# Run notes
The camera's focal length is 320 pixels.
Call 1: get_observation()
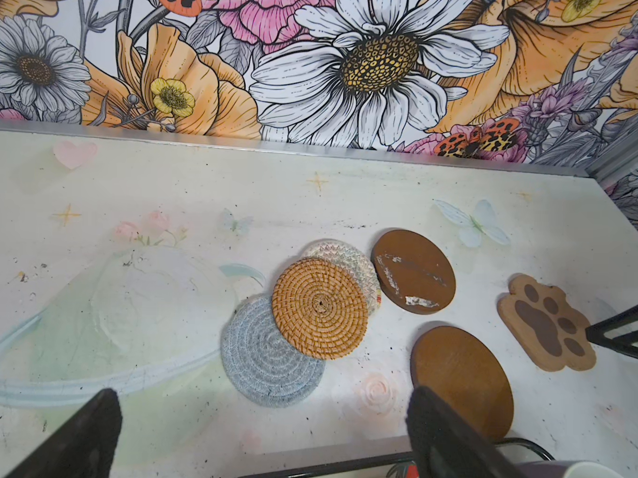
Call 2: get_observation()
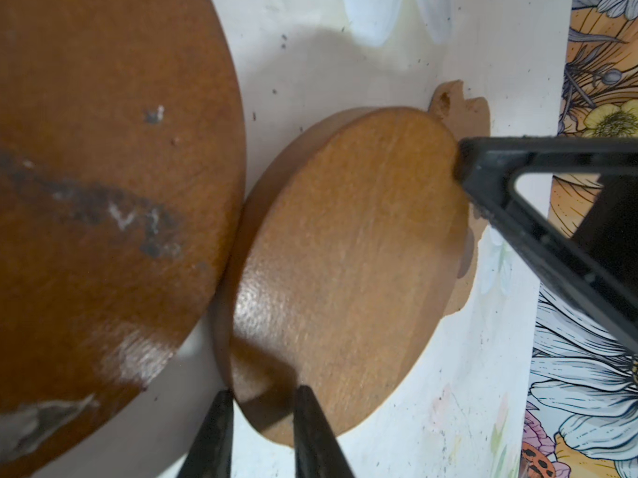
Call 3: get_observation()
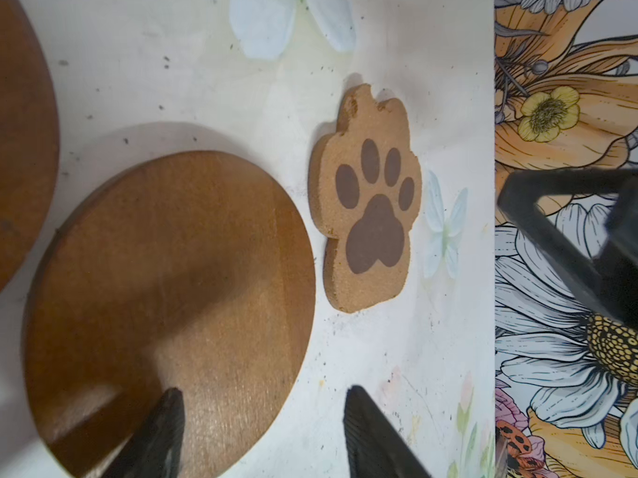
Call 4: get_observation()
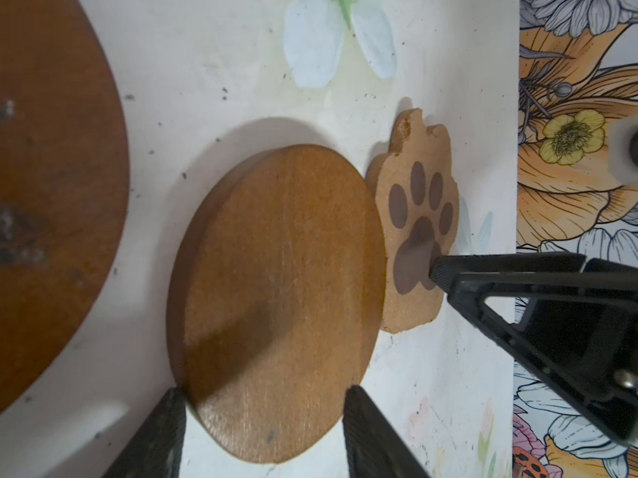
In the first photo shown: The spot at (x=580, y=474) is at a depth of 28 cm.
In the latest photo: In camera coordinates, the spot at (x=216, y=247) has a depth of 9 cm.
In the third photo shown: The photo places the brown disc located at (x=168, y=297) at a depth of 9 cm.
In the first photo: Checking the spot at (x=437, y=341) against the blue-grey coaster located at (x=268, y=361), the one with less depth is the blue-grey coaster located at (x=268, y=361).
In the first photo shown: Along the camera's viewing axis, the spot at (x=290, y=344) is 33 cm out.
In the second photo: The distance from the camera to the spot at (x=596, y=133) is 44 cm.
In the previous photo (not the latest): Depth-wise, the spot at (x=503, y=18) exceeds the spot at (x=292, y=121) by 29 cm.
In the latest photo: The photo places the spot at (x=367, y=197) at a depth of 15 cm.
